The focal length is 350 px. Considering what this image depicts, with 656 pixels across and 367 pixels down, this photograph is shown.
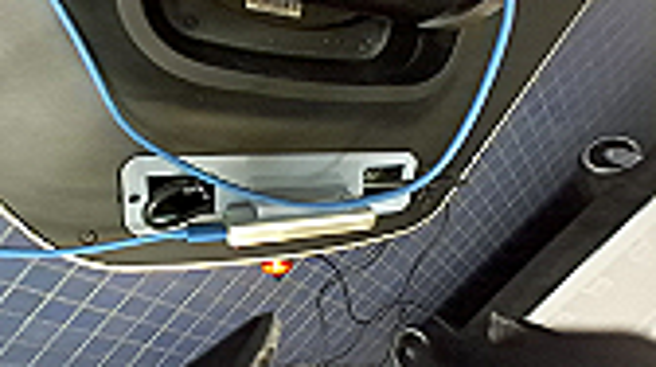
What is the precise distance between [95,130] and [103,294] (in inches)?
20.13

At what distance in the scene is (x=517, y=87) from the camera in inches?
12.55

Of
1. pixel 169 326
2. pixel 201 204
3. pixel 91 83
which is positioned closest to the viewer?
pixel 91 83

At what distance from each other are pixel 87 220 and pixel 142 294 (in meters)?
0.484

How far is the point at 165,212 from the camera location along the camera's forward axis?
0.710ft

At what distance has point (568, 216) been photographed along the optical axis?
3.759ft

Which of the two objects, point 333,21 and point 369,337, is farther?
point 369,337

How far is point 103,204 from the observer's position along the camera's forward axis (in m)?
0.205

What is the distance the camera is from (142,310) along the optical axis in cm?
63.2

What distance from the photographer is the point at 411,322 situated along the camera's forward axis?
103.4cm

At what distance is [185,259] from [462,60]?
255 mm

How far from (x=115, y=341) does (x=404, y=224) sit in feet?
1.986

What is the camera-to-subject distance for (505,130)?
84.8 centimetres

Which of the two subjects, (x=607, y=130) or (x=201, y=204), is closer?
(x=201, y=204)

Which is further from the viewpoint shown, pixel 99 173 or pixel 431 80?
pixel 431 80

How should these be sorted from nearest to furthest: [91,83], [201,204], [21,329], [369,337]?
[91,83], [201,204], [21,329], [369,337]

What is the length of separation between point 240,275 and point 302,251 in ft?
1.513

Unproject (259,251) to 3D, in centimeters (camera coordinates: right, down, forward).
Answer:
(-4.7, 4.4, 26.0)

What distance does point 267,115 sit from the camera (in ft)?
0.737

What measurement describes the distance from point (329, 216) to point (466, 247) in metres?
0.861

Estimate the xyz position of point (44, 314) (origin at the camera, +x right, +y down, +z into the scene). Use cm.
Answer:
(-44.6, 19.6, 55.8)

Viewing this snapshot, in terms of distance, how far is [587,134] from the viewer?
99.6cm

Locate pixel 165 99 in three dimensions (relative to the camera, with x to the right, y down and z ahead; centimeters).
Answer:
(-8.8, -5.2, 19.6)
